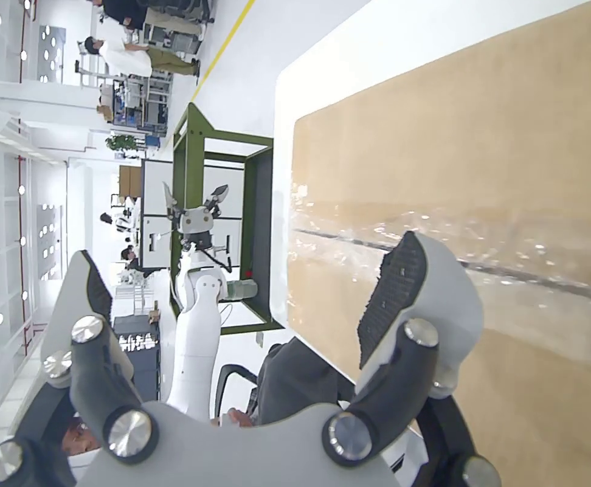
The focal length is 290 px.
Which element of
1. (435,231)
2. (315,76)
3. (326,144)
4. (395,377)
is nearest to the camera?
(395,377)

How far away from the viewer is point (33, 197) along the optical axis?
17.265 ft

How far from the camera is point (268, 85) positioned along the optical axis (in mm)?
2071

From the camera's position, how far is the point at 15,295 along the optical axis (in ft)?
17.131

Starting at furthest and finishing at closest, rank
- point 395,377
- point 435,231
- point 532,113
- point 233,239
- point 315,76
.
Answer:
point 233,239, point 315,76, point 435,231, point 532,113, point 395,377

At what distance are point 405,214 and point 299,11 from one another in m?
2.105

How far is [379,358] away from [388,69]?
1.474ft

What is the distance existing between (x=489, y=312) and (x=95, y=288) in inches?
7.35

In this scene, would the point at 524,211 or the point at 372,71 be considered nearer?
the point at 524,211

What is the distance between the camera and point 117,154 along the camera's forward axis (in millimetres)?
5428

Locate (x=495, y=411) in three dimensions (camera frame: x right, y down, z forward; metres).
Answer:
(0.105, 0.088, 0.160)

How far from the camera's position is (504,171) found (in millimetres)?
151

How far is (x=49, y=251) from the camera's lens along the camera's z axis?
5.451 m

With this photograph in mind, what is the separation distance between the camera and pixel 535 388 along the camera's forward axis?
0.144 meters

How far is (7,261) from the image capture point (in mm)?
4973

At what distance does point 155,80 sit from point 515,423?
6021 mm

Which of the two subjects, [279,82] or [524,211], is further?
[279,82]

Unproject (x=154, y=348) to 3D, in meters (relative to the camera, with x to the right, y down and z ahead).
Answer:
(-2.667, 1.986, 5.086)

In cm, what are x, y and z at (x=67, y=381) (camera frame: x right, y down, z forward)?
(-6.1, 3.7, 6.7)

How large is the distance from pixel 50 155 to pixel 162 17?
4336 mm

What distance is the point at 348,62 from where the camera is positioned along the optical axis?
1.588 ft

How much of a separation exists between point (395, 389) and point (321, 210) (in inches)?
8.75

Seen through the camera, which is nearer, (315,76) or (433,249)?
(433,249)
